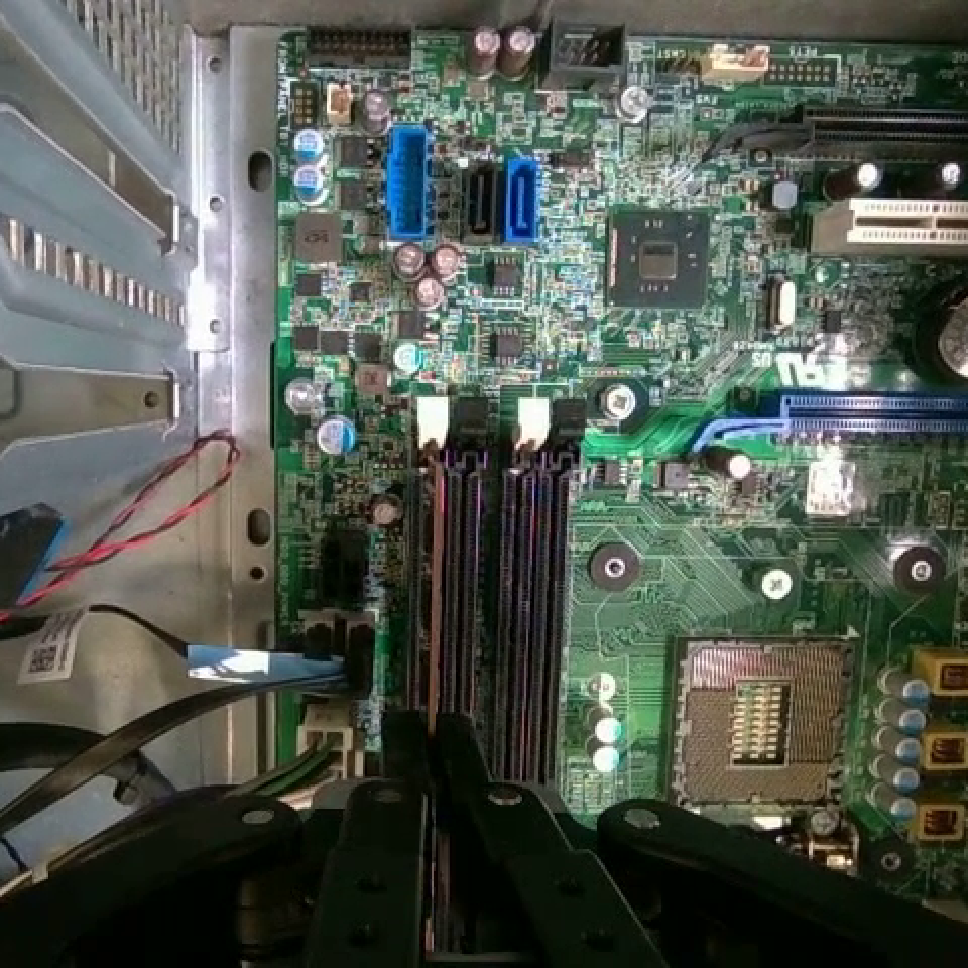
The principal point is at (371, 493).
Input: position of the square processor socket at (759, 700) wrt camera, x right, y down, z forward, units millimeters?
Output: (94, 51, 193)
